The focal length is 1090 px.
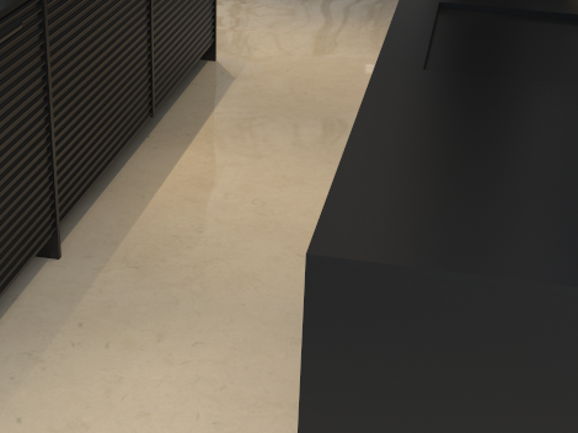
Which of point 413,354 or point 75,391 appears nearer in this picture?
point 413,354

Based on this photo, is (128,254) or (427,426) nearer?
(427,426)

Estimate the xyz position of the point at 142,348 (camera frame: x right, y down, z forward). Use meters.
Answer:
(-0.39, 0.35, 2.93)

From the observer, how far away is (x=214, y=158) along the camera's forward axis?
13.2 feet

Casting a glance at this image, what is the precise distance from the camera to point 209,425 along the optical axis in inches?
105

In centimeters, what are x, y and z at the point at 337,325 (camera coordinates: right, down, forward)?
(8, 17, 171)

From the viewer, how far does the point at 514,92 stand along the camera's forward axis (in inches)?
91.5

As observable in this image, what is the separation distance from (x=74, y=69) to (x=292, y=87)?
160cm

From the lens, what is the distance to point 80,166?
11.3 feet

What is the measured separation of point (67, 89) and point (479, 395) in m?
1.92

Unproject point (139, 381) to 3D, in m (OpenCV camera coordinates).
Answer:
(-0.38, 0.42, 2.80)

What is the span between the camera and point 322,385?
1.77m

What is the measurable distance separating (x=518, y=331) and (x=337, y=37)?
3.87 meters

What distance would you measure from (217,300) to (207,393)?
44cm

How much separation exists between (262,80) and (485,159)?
287 centimetres

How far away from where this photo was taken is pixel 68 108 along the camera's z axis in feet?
10.7

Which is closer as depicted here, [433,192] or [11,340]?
[433,192]

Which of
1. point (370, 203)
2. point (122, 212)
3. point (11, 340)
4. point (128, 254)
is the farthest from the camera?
point (122, 212)

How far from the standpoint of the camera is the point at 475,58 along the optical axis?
8.45 feet

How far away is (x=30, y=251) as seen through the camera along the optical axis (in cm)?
313

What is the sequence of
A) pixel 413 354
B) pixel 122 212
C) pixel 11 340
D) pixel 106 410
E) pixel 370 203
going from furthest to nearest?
pixel 122 212
pixel 11 340
pixel 106 410
pixel 370 203
pixel 413 354

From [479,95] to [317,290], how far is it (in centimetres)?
80

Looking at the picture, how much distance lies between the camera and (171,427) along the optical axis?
2645mm
